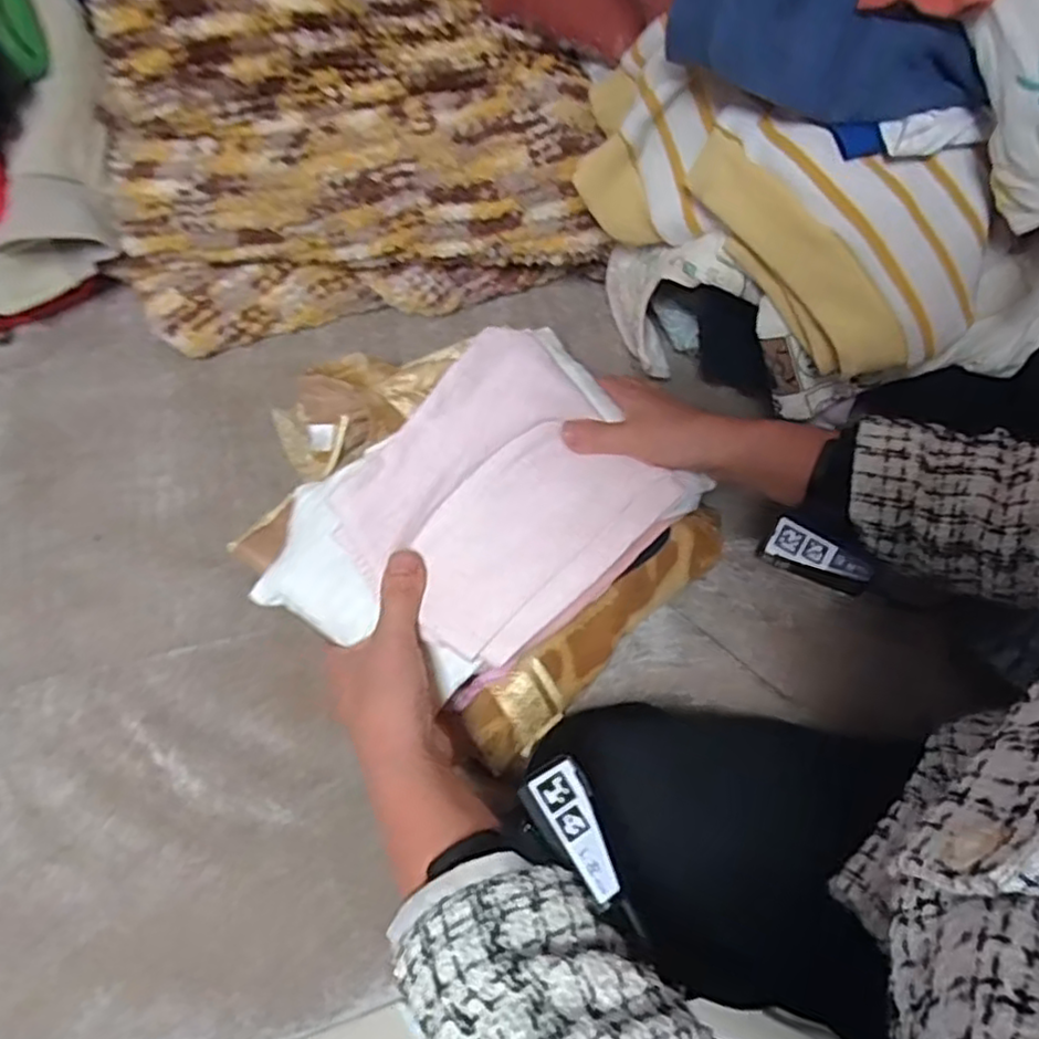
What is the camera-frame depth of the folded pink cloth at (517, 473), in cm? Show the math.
Edges: (579, 364), (372, 578)
True size parallel to the image plane ≈ 18.5 cm
Apparent size = √((579 - 372)² + (578 - 364)²) = 298 px
Focal length ≈ 750 px
Depth = focal length × true size / apparent size = 750 × 18.5 / 298 = 46.6 cm
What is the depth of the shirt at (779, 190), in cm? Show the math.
Edges: (579, 161), (983, 273)
True size parallel to the image plane ≈ 26.0 cm
Apparent size = √((983 - 579)² + (273 - 161)²) = 419 px
Depth = focal length × true size / apparent size = 750 × 26.0 / 419 = 46.5 cm
